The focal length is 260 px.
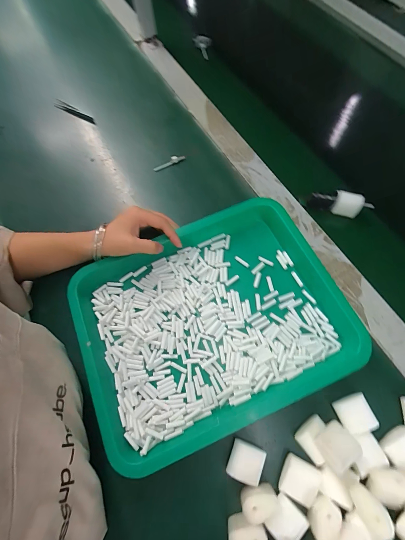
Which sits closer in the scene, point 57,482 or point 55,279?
point 57,482

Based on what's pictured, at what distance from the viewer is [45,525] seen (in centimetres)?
19.3

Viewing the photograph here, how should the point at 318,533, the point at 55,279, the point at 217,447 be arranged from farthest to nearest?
the point at 55,279, the point at 217,447, the point at 318,533

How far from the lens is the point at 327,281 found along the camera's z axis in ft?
1.165

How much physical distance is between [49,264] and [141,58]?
0.507 m

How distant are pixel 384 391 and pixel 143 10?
2.660 feet

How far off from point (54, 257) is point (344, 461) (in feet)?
1.375

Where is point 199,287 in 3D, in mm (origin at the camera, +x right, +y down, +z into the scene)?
(-4, 25, 367)

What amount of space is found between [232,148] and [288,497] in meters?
0.503

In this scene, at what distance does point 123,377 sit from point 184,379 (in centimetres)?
7.6

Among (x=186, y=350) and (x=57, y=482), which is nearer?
(x=57, y=482)

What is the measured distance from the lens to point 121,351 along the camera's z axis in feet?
1.108

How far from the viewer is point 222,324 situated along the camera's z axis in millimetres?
347

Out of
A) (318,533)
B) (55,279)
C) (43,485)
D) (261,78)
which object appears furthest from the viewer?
(261,78)

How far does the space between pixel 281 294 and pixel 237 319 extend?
72 mm

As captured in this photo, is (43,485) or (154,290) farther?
(154,290)

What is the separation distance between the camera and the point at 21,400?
22.1 centimetres

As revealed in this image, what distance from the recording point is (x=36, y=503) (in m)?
0.194

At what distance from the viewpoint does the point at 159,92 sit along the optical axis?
0.563 metres

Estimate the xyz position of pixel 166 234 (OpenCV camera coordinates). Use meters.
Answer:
(-0.049, -0.050, 0.357)

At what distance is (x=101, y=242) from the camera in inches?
14.10

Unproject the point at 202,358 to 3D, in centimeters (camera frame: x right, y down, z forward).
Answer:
(0.0, 11.5, 33.3)

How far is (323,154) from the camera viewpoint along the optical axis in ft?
2.944
